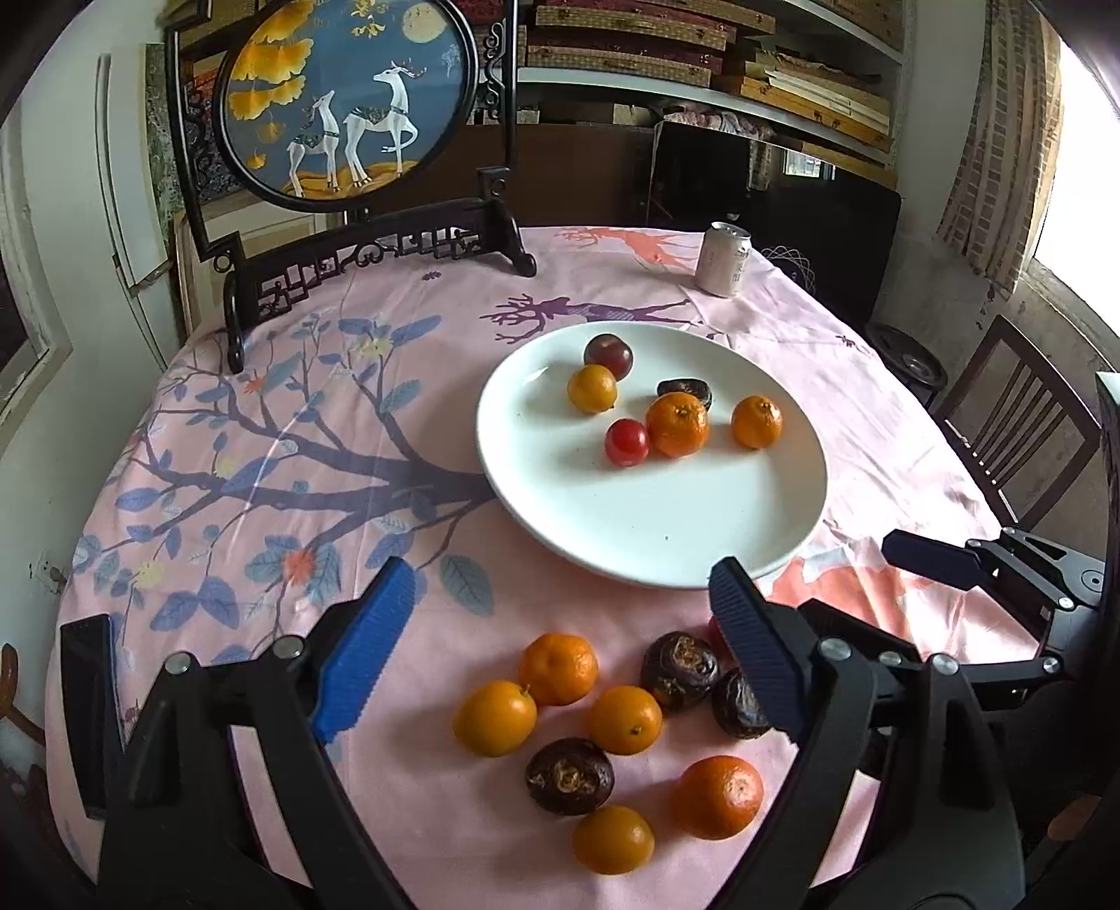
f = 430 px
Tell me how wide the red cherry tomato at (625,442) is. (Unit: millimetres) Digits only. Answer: 30
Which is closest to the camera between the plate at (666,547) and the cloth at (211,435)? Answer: plate
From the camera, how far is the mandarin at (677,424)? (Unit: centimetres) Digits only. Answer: 28.6
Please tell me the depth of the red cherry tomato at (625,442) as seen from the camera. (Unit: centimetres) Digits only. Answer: 28.3
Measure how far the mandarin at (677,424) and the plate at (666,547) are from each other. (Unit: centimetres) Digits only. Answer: 8.5
